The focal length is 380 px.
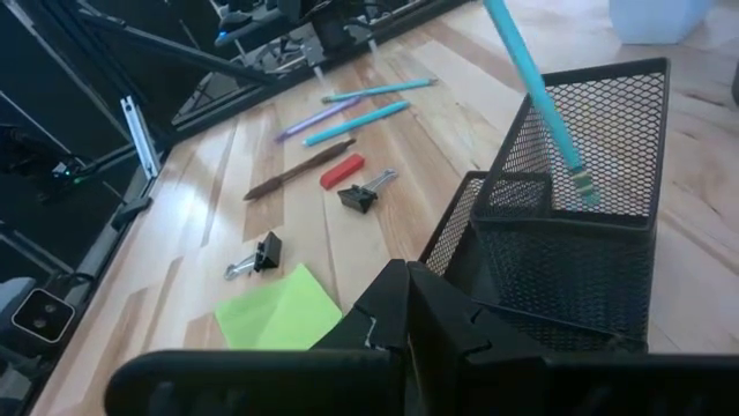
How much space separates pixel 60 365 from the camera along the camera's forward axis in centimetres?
33.6

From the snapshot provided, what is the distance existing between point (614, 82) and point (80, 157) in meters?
0.92

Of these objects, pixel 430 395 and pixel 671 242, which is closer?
pixel 430 395

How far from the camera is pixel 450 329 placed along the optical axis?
0.216ft

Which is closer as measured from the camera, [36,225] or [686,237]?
[686,237]

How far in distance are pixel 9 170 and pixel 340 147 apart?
673mm

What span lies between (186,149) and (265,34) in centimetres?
58.4

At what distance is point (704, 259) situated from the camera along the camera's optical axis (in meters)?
0.19

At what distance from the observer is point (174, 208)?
0.49m

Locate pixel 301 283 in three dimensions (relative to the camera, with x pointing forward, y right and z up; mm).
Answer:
(288, -53, -56)

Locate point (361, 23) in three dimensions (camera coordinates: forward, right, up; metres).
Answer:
(0.674, -0.016, 0.338)

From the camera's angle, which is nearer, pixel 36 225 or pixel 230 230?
pixel 230 230

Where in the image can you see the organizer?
(577, 221)

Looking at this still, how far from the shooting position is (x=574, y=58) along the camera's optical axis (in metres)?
0.38

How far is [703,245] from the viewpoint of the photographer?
0.20 metres

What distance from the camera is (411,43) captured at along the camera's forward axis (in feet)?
2.03

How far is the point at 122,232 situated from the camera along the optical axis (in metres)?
0.51

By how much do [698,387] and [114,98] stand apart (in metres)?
0.81
